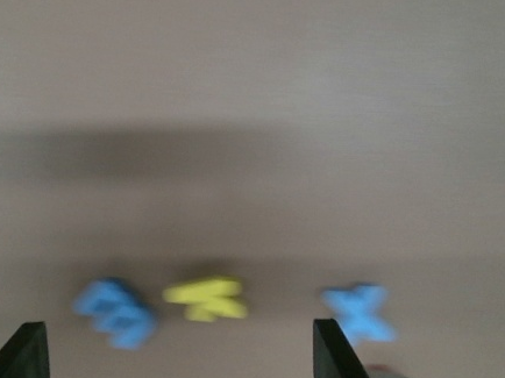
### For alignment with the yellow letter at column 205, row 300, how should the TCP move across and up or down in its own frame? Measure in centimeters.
right: 0.9, then down: 2.4

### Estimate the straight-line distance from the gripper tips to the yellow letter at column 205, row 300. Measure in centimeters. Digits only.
8.1

